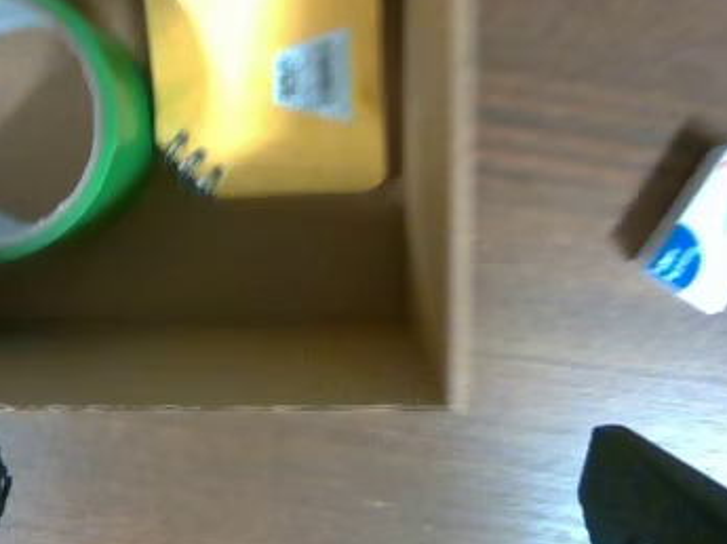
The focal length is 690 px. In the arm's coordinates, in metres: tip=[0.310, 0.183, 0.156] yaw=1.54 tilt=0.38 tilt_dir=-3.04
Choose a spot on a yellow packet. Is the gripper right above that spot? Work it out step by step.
Yellow packet: pixel (262, 15)
Spot straight below the gripper: (321, 272)
Offset right in the picture ≈ -0.020 m
Offset up in the picture ≈ 0.090 m
Picture right, in the arm's axes = (cos(yaw), sin(yaw)) = (cos(1.54), sin(1.54)) = (0.031, 1.000)
Picture up, in the arm's axes = (-sin(yaw), cos(yaw)) = (-1.000, 0.031)
Move = offset right × picture right + offset up × picture up = -0.020 × (0.031, 1.000) + 0.090 × (-1.000, 0.031) = (-0.091, -0.017) m
New position = tip + move = (0.310, 0.183) + (-0.091, -0.017) = (0.219, 0.166) m
Distance to move = √((-0.091)² + (-0.017)²) = 0.093 m
Lined up (within 0.02 m)? 0.093 ≥ 0.02, so no
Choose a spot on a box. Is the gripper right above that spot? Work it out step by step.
Box: pixel (270, 302)
Spot straight below the gripper: (321, 272)
Offset right in the picture ≈ -0.020 m
Offset up in the picture ≈ -0.012 m
Picture right, in the arm's axes = (cos(yaw), sin(yaw)) = (cos(1.54), sin(1.54)) = (0.031, 1.000)
Picture up, in the arm's axes = (-sin(yaw), cos(yaw)) = (-1.000, 0.031)
Move = offset right × picture right + offset up × picture up = -0.020 × (0.031, 1.000) + (-0.012) × (-1.000, 0.031) = (0.011, -0.020) m
New position = tip + move = (0.310, 0.183) + (0.011, -0.020) = (0.321, 0.163) m
Distance to move = √(0.011² + (-0.020)²) = 0.023 m
Lined up (within 0.02 m)? 0.023 ≥ 0.02, so no
